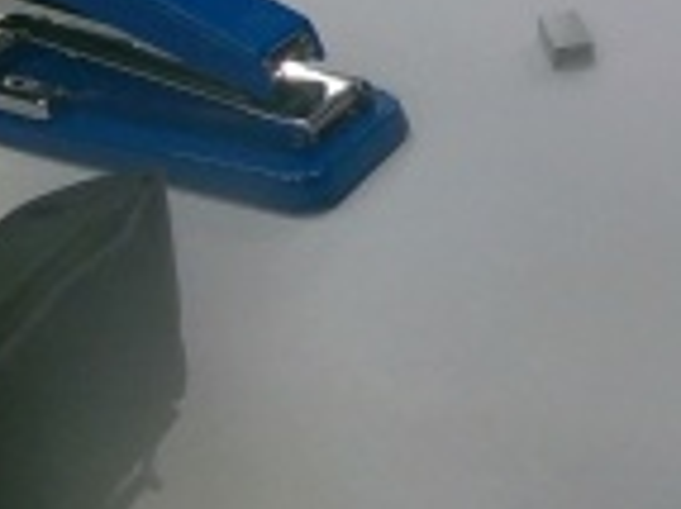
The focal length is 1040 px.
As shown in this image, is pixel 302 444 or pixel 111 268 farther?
pixel 302 444

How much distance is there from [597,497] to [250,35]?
145mm

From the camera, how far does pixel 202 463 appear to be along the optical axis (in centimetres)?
20.9

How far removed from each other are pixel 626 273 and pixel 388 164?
0.252 ft

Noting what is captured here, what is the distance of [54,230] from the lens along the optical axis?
0.09 meters

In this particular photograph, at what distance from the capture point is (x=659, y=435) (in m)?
0.19

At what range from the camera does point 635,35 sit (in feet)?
1.03

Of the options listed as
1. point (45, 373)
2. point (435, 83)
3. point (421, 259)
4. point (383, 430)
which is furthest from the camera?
point (435, 83)

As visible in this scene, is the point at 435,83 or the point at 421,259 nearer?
the point at 421,259

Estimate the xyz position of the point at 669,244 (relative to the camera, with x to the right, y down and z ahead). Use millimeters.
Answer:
(77, -2, 235)

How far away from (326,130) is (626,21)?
118mm

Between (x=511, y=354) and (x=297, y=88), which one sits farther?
(x=297, y=88)

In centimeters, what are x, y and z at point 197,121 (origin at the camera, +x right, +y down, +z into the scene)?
(-3.6, -3.6, 28.4)

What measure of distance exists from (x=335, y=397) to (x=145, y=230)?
0.13 m

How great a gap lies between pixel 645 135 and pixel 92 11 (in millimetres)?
150

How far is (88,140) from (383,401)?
0.12 meters

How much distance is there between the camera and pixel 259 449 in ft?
0.69

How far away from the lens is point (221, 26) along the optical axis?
0.880 ft

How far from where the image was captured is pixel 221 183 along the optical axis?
0.27m

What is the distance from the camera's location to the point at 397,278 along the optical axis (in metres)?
0.24

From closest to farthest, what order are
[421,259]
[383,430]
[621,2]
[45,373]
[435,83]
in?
[45,373] → [383,430] → [421,259] → [435,83] → [621,2]

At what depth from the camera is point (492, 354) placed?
8.55 inches

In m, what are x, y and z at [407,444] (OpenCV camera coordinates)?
(0.013, 0.036, 0.203)
